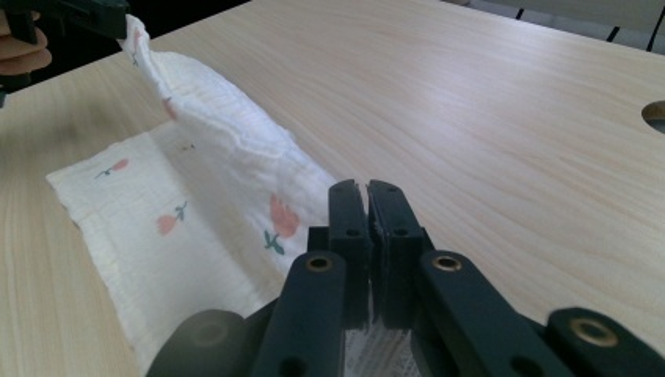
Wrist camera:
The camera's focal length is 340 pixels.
Seen from the camera, point 422,33 lies at a depth of 38.7 centimeters.
Measured from the camera, point 654,139 is 23.2 centimeters away.
The Euclidean distance from point 654,139 to point 645,333 measures 15.0 centimeters.
From where the picture was taken, point 645,333 is about 15.4 centimeters away.
From the lens, point 178,256 is about 21.8 centimeters away.
